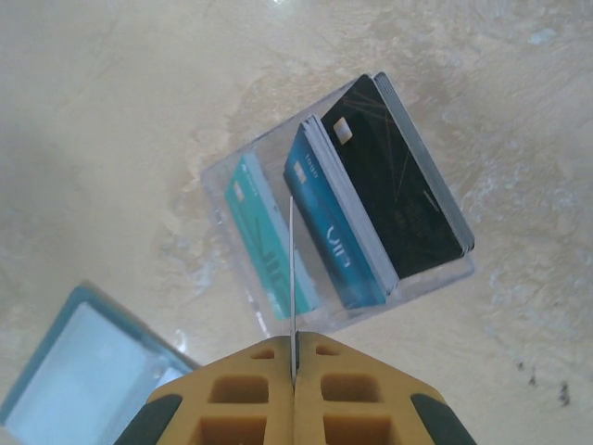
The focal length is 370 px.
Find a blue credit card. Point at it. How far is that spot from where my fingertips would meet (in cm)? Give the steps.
Where the fingertips would meet: pixel (296, 351), depth ≈ 9.4 cm
Blue credit card: pixel (355, 283), depth ≈ 17.4 cm
Forward = object depth − fingertip depth = 17.4 − 9.4 = 8.0 cm
Right of the fingertips ≈ 2.8 cm
Down from the fingertips ≈ -0.4 cm
Straight-line distance = √(forward² + right² + down²) = √(8.0² + 2.8² + (-0.4)²) = 8.5 cm
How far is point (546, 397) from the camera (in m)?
0.197
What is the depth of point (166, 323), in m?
0.237
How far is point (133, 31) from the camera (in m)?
0.269
